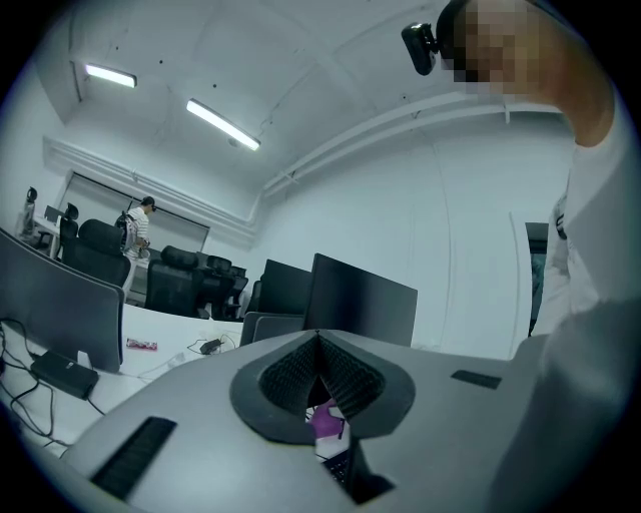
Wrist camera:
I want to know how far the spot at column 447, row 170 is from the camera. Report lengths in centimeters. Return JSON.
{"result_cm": 106.8}
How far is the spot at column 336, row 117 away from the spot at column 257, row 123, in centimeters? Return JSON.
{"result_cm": 131.7}
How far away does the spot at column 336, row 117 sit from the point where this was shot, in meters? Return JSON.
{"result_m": 1.758}
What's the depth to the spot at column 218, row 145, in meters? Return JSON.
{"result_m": 2.351}
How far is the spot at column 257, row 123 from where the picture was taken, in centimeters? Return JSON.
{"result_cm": 197.8}
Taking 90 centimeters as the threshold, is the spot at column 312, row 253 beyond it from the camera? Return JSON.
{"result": true}
